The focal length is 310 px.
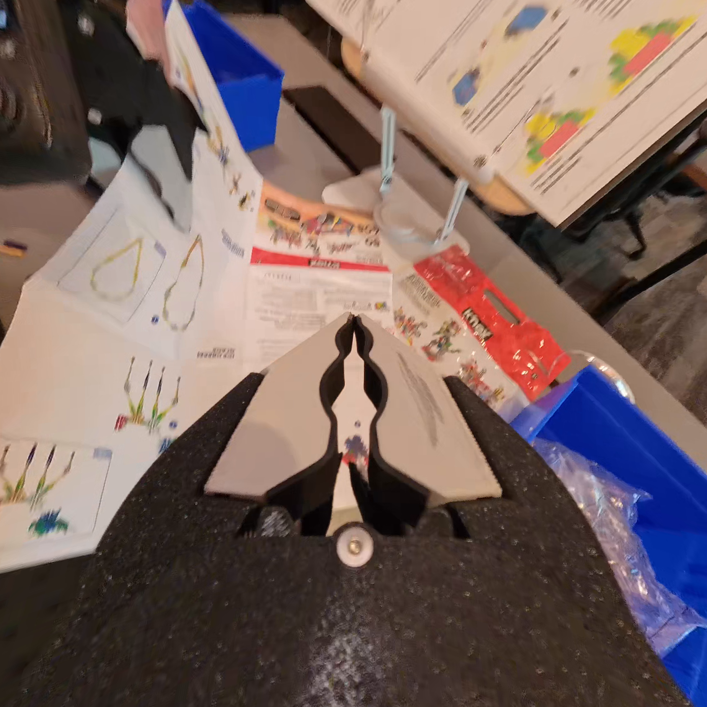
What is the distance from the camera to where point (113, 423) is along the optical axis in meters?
0.22

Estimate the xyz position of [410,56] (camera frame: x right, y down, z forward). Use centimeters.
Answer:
(6.6, -33.8, 34.7)

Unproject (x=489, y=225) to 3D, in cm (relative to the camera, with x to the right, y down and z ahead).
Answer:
(24.7, -23.3, 55.6)

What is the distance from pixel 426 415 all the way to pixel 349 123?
2.286ft

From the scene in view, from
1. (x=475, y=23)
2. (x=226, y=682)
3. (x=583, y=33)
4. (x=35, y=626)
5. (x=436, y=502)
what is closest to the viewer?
(x=226, y=682)

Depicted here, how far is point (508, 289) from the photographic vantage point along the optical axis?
49.6 cm

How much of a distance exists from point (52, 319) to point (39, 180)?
10.5 cm

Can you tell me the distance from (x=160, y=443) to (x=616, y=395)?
43.9 centimetres

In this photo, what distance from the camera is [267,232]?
0.43 metres

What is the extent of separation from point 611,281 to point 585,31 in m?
1.99

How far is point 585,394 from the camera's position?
0.34m

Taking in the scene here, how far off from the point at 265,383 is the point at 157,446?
22.8 centimetres

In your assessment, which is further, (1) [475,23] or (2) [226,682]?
(1) [475,23]

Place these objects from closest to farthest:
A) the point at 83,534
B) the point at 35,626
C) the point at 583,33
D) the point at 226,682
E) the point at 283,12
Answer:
the point at 226,682, the point at 83,534, the point at 35,626, the point at 583,33, the point at 283,12

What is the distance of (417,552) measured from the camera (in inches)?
2.01

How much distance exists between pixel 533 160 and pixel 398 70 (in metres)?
0.19

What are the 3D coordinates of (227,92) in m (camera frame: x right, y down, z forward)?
(-0.165, -0.341, 0.402)

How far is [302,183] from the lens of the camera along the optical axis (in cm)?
50.0

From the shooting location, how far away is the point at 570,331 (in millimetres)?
484

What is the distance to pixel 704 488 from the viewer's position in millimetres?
294

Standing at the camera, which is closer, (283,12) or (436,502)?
(436,502)

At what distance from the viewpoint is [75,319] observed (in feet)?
0.67

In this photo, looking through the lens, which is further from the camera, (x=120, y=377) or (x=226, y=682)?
(x=120, y=377)
